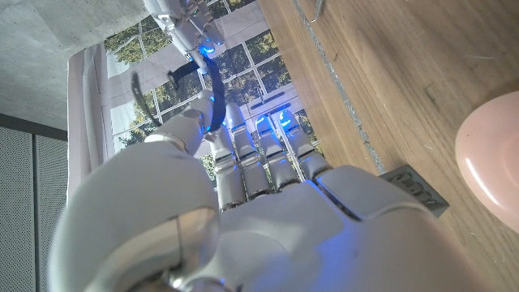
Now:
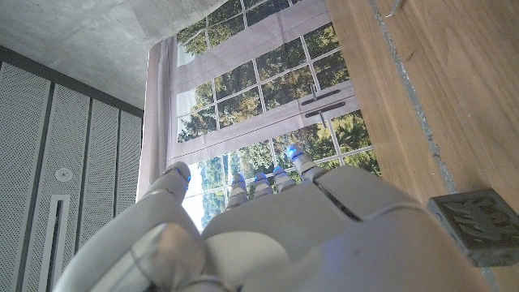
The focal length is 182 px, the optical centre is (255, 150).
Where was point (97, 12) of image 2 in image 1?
out of view
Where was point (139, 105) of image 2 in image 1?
[62, 125]
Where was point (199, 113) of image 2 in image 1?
[140, 128]
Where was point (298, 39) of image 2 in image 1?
[240, 45]
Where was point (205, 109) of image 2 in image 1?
[147, 122]
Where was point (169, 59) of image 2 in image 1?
[96, 70]
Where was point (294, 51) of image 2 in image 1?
[238, 57]
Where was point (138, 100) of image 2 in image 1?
[59, 120]
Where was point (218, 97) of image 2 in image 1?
[162, 108]
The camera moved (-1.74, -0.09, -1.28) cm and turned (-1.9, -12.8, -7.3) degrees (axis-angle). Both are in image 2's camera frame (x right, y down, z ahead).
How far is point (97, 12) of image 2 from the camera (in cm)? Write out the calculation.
Match in image 1: out of view, so can't triangulate
Depth ~ 86.8 cm
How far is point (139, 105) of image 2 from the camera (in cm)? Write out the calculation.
Match in image 1: (62, 125)
Lens distortion: small
Corrected for the turn = (62, 125) rotated by (1.9, 12.8, 7.3) degrees = (136, 106)
Shift in x = 136 - 139 = -3 px, too small to triangulate
Depth ~ 152.2 cm
